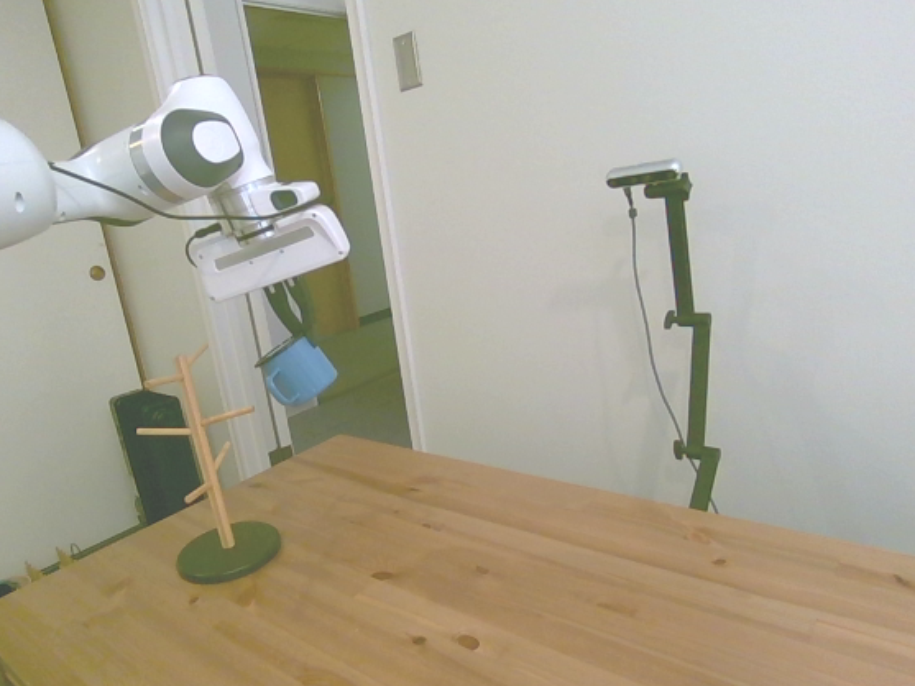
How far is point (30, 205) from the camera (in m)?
0.51
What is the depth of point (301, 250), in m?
0.81
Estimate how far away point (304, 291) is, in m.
0.84
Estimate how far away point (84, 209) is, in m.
0.69
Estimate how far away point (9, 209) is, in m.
0.50
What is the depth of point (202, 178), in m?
0.69
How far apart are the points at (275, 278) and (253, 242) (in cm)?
5.1
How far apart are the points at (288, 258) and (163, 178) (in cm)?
17.9
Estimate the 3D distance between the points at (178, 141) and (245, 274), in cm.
20.1
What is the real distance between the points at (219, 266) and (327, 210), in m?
0.16
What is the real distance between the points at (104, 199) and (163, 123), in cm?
11.8
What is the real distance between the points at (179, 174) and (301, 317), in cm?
23.9
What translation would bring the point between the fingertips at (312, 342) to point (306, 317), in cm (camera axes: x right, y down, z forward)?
-0.4, -3.1, -2.4
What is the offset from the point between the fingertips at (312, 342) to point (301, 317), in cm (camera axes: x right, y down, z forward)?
-1.0, -3.1, -2.4
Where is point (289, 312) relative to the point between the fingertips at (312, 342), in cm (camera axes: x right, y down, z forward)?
-2.5, -3.8, -2.4
